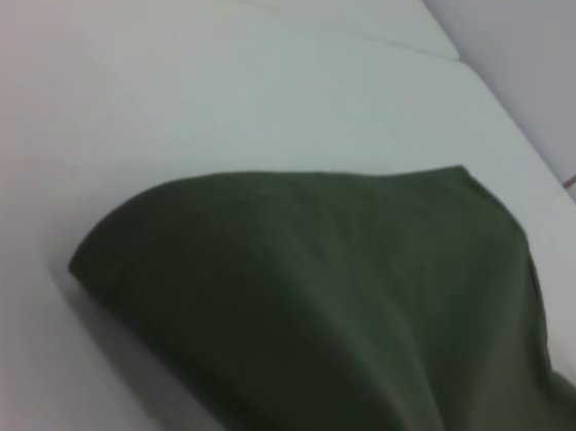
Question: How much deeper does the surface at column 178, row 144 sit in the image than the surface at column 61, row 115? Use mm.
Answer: 39

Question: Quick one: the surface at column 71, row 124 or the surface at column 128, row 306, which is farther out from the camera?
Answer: surface at column 71, row 124

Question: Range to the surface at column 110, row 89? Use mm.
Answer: 283

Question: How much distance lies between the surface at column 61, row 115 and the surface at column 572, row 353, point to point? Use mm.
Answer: 382

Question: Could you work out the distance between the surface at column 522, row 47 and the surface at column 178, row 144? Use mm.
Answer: 559

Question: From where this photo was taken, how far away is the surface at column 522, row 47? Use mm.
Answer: 724

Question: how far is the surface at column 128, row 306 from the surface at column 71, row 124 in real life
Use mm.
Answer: 85

